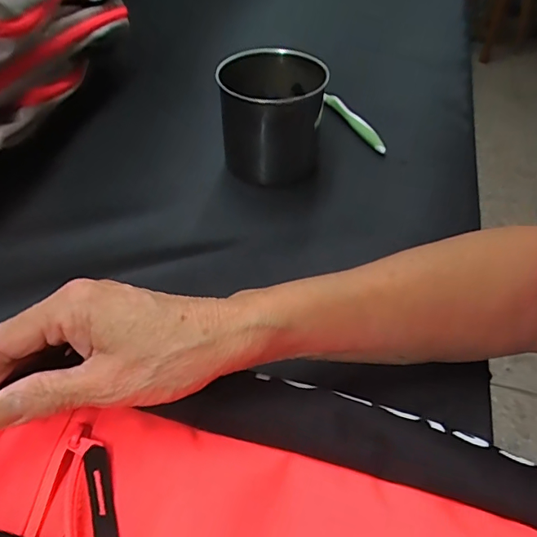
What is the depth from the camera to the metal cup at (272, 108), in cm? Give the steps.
Edges: (272, 47), (272, 185)
Actual size across the view ≈ 13.9 cm
Apparent size = 185 - 47 = 138 px
Focal length ≈ 460 px
Distance = focal length × actual size / apparent size = 460 × 13.9 / 138 = 46.3 cm
